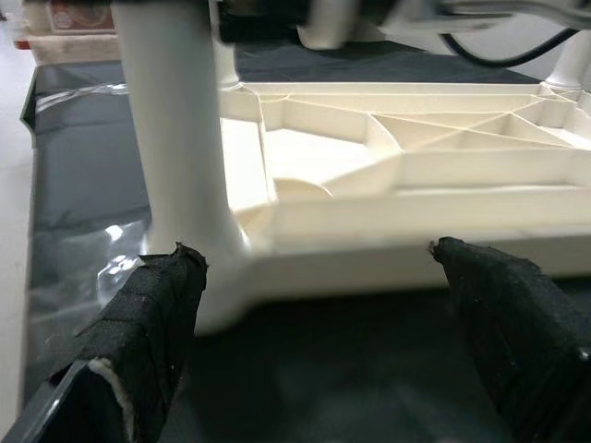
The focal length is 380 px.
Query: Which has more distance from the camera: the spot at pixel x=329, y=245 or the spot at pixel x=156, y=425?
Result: Probably the spot at pixel x=329, y=245.
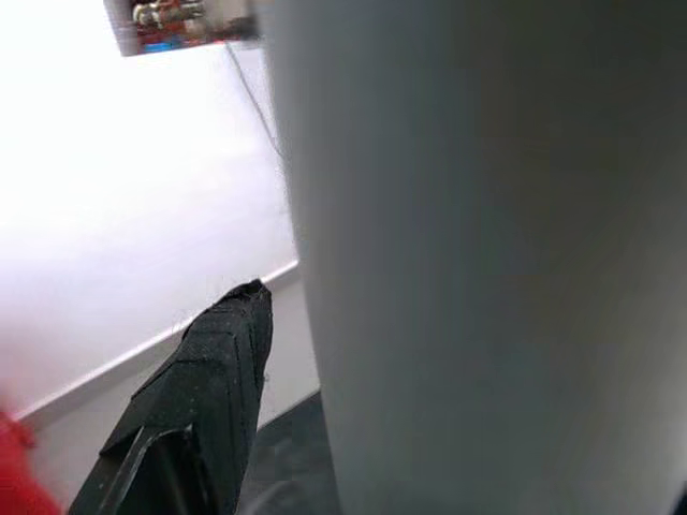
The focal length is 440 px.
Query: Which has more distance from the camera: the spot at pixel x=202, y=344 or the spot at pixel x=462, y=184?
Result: Probably the spot at pixel x=202, y=344.
